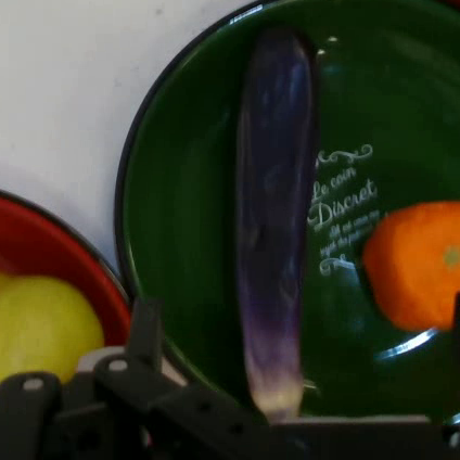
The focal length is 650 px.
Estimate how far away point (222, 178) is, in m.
0.348
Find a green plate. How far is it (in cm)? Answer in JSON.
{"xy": [424, 90], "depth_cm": 34.3}
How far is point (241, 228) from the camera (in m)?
0.308
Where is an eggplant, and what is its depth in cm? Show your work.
Location: (277, 124)
Edges: (235, 224), (306, 225)
Size in the image = √((306 - 235)² + (225 - 224)²) = 71 px
Real size ≈ 3.3 cm
Distance from the camera = focal length · real size / size in the image = 650 · 3.3 / 71 = 30.2 cm
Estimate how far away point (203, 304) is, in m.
0.334
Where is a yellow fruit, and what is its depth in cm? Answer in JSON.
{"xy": [4, 324], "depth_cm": 28.5}
